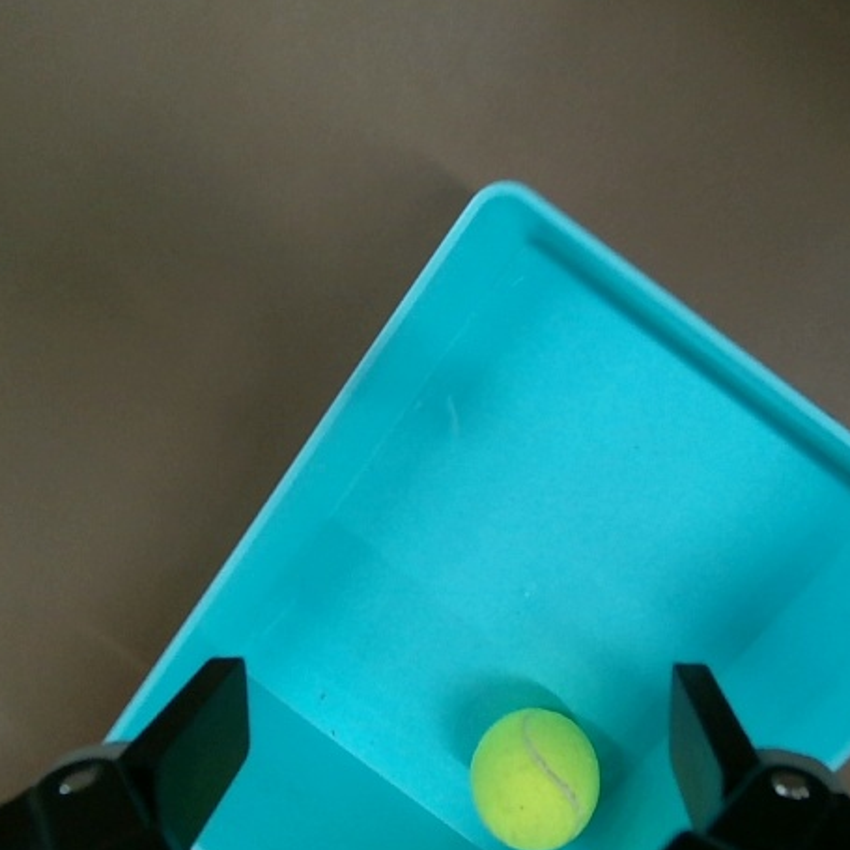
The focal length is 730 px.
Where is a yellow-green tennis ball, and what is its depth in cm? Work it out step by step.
Pixel: (535, 766)
Edge pixels: (471, 780), (598, 780)
Span in the image = 598 - 471 = 127 px
Real span: about 6.2 cm
Depth = focal length * real span / span in the image = 730 * 6.2 / 127 = 35.6 cm
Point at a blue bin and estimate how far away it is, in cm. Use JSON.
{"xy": [555, 497], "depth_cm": 36.6}
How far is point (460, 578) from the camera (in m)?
0.382
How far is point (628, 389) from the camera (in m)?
0.350
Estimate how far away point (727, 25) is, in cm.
31.2
